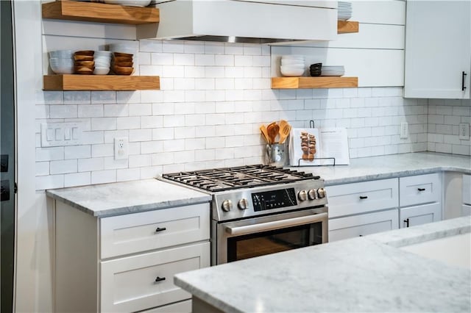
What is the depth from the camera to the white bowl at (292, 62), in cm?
415.8
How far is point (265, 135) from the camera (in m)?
4.207
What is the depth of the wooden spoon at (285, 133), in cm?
424.6
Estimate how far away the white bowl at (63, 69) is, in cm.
325.8
